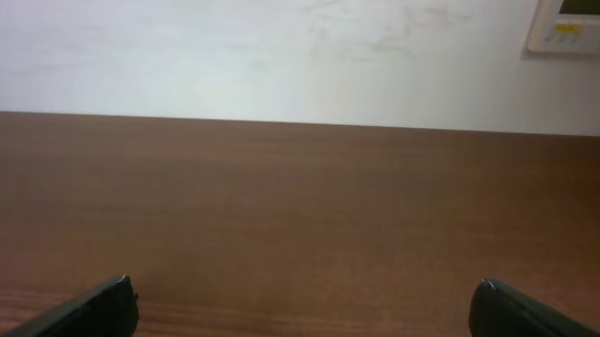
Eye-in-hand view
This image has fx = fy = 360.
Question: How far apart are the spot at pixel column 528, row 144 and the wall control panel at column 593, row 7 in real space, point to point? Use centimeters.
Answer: ~22.1 cm

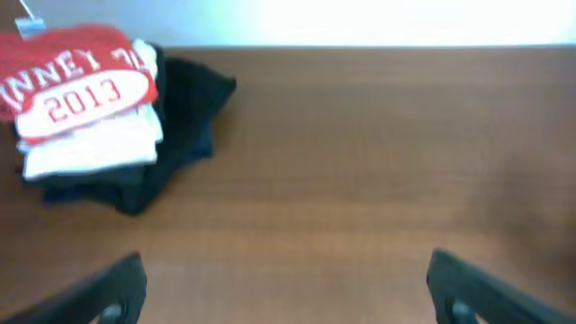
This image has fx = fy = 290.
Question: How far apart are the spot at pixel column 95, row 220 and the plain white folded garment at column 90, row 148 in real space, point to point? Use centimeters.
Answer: ~12.0 cm

